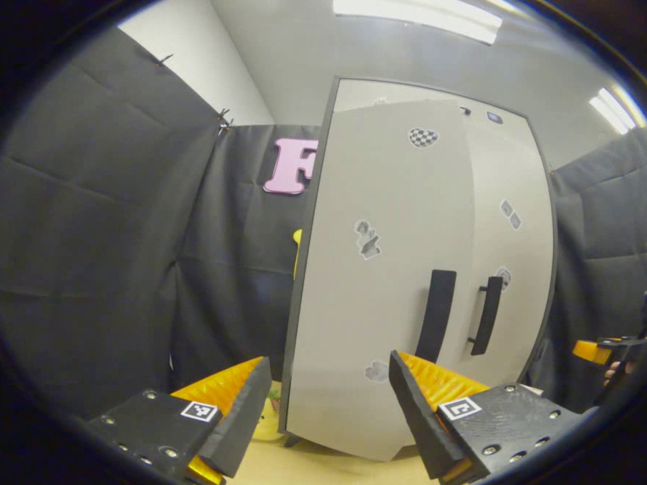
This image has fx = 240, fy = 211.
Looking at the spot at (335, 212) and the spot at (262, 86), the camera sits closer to the spot at (335, 212).
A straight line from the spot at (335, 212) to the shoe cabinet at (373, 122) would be 8 in long.
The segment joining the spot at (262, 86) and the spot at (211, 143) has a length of 72 in.
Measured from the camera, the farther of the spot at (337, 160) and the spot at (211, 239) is the spot at (211, 239).
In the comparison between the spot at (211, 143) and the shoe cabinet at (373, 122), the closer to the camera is the shoe cabinet at (373, 122).
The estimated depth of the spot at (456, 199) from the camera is 12 in.
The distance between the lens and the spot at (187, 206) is 38 in.
